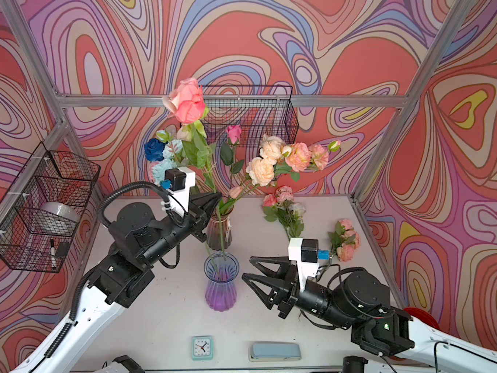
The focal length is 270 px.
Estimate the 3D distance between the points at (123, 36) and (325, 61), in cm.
63.5
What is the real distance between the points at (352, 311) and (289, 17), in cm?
82.6
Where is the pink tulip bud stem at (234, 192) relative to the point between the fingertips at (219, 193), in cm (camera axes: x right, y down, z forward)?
4.7, -3.1, 26.7
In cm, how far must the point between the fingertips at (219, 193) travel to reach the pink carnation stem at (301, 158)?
28.0
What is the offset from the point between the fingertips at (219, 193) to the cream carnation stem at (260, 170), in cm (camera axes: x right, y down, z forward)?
11.1, -7.7, 15.0
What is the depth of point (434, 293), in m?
0.83
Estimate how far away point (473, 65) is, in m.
0.71
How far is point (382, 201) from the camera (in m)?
1.11
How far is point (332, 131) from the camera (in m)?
1.05
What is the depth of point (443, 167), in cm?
79.9
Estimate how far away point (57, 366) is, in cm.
38.8
